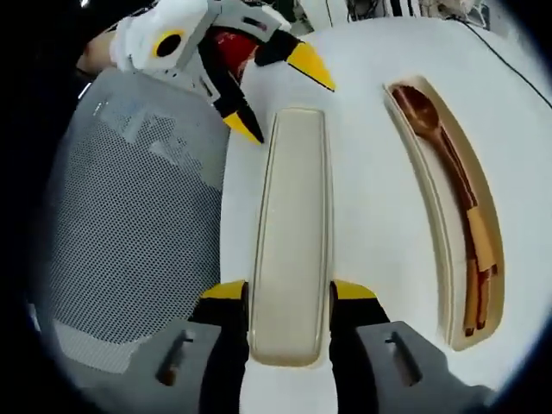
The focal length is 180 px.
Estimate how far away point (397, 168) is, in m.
0.13
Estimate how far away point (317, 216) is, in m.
0.14
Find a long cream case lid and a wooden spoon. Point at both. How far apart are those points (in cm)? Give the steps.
Long cream case lid: at (291, 233), depth: about 13.2 cm
Wooden spoon: at (431, 129), depth: about 10.5 cm
Gap in the image plane: about 14.3 cm
Depth gap = 13.2 - 10.5 = 2.7 cm
Straight-line distance = sqrt(gap in the image plane^2 + depth gap^2) = sqrt(14.3^2 + 2.7^2) = 14.6 cm
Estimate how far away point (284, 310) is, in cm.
11.2
